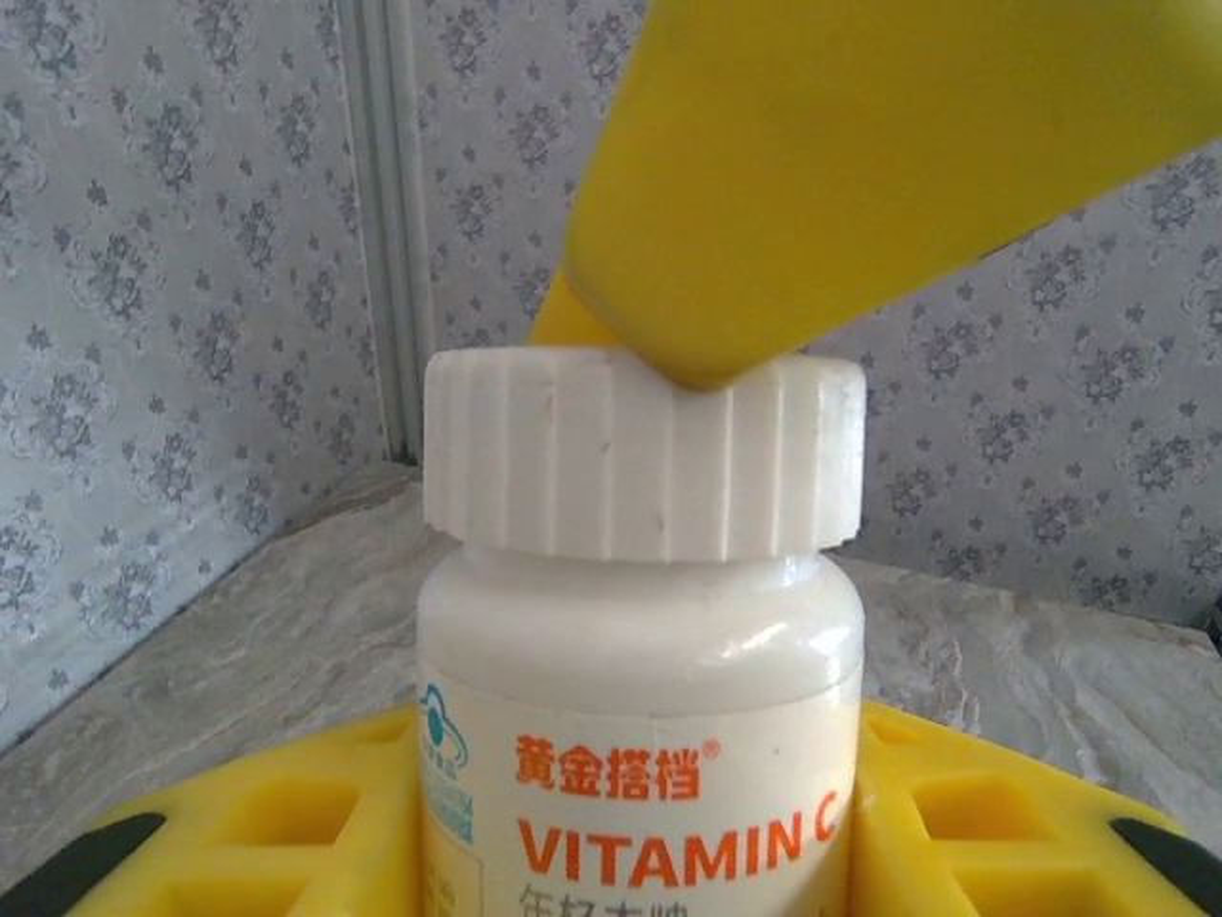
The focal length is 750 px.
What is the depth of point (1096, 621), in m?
0.56
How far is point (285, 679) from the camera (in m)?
0.47
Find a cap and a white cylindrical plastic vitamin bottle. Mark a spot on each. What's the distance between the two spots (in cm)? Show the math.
Cap: at (562, 453), depth ≈ 5.6 cm
White cylindrical plastic vitamin bottle: at (638, 682), depth ≈ 5.7 cm
Difference in the image plane ≈ 1.8 cm
Depth difference = 5.7 - 5.6 = 0.1 cm
Distance = √(difference in the image plane² + depth difference²) = √(1.8² + 0.1²) = 1.8 cm
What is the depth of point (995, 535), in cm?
64.2
